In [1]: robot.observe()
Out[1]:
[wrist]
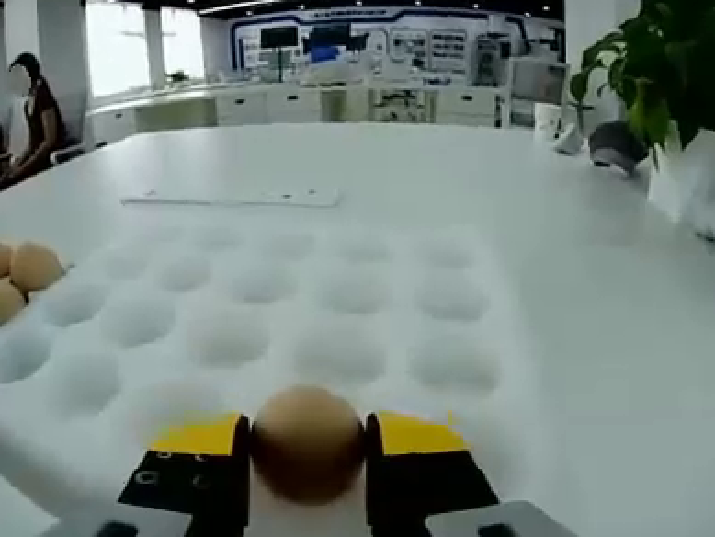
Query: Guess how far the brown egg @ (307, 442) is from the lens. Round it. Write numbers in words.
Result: Ten centimetres
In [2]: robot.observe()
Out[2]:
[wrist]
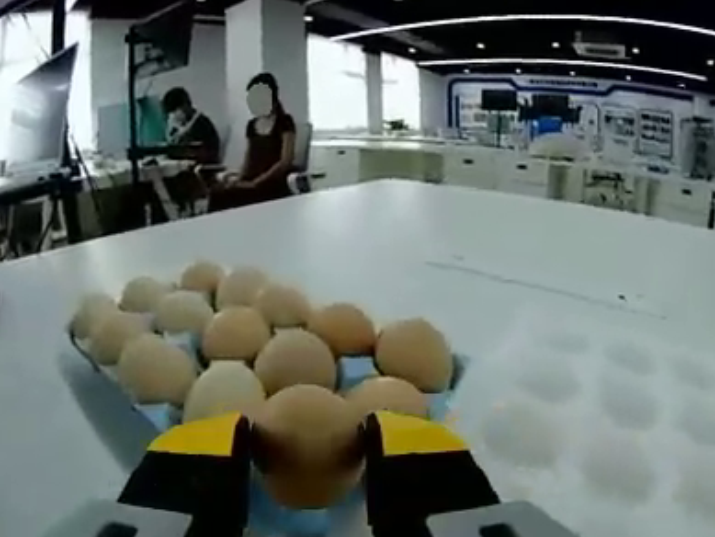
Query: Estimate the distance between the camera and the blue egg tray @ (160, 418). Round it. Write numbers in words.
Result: Fifteen centimetres
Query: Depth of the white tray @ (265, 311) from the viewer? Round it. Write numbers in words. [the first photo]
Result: Twenty centimetres
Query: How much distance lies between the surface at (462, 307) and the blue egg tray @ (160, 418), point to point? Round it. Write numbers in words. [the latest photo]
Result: Twenty-eight centimetres
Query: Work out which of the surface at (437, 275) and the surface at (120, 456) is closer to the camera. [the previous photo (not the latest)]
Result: The surface at (120, 456)
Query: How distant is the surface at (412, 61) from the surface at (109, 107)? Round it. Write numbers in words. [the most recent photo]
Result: Four hundred seventy-seven centimetres
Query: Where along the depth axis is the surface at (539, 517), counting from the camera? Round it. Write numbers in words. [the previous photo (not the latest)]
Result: Six centimetres
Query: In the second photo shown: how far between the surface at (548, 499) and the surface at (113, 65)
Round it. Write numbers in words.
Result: Five hundred twenty-four centimetres
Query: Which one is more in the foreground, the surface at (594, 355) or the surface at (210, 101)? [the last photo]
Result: The surface at (594, 355)
